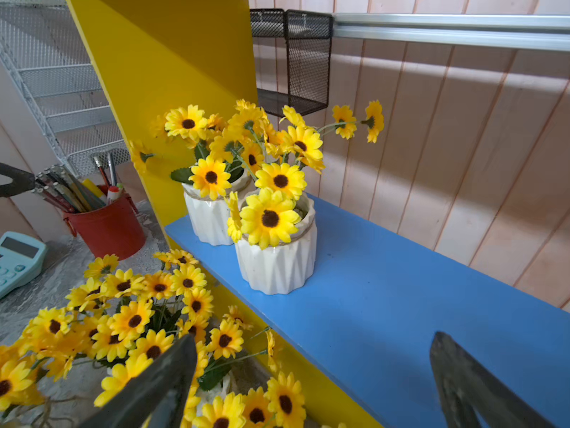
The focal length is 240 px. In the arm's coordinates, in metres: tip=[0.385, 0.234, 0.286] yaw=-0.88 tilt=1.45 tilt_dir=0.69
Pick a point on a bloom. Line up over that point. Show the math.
Bloom: at (270, 217)
Going straight down, the gripper lands: below the picture
Gap right in the picture: about -0.030 m
Gap up in the picture: about 0.077 m
Picture right, in the arm's axes = (cos(yaw), sin(yaw)) = (cos(-0.88), sin(-0.88)) = (0.637, -0.771)
Picture up, in the arm's axes = (-sin(yaw), cos(yaw)) = (0.771, 0.637)
Move = gap right * picture right + gap up * picture up = -0.030 * (0.637, -0.771) + 0.077 * (0.771, 0.637) = (0.040, 0.072) m
Target = tip + move = (0.385, 0.234) + (0.040, 0.072) = (0.425, 0.306) m
Distance to move = sqrt(0.040^2 + 0.072^2) = 0.082 m
Lined up to begin with (within 0.02 m)? 0.082 >= 0.02, so no
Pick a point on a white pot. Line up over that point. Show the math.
White pot: at (277, 269)
Going straight down, the gripper lands: below the picture
Gap right in the picture: about -0.038 m
Gap up in the picture: about 0.119 m
Picture right, in the arm's axes = (cos(yaw), sin(yaw)) = (cos(-0.88), sin(-0.88)) = (0.637, -0.771)
Picture up, in the arm's axes = (-sin(yaw), cos(yaw)) = (0.771, 0.637)
Move = gap right * picture right + gap up * picture up = -0.038 * (0.637, -0.771) + 0.119 * (0.771, 0.637) = (0.068, 0.105) m
Target = tip + move = (0.385, 0.234) + (0.068, 0.105) = (0.453, 0.339) m
Distance to move = sqrt(0.068^2 + 0.105^2) = 0.125 m
Lined up to begin with (within 0.02 m)? 0.125 >= 0.02, so no
